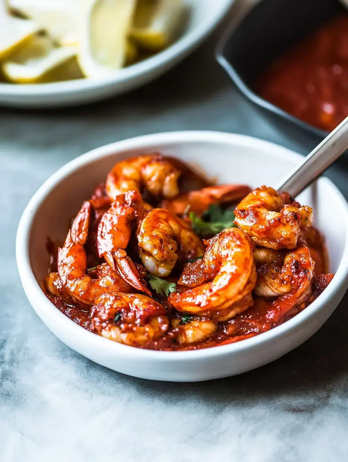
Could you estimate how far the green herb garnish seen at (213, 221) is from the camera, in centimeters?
43.1
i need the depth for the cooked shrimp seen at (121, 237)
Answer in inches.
14.9
